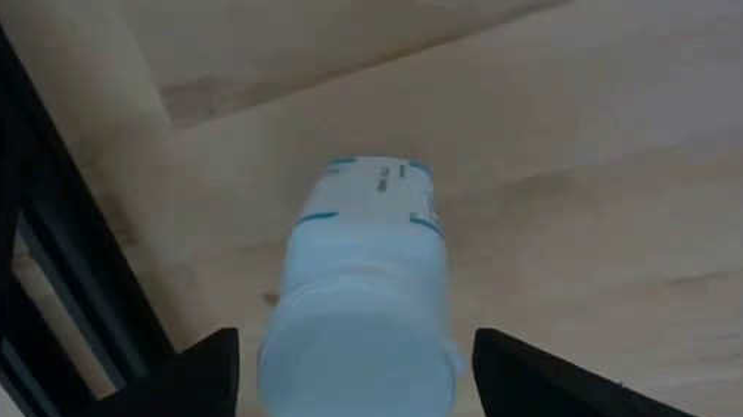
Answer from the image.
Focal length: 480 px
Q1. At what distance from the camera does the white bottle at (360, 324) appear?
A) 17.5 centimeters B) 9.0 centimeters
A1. B

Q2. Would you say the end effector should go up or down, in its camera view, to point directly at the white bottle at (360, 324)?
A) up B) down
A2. A

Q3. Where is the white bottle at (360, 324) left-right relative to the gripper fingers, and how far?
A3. Left 0.2 centimeters

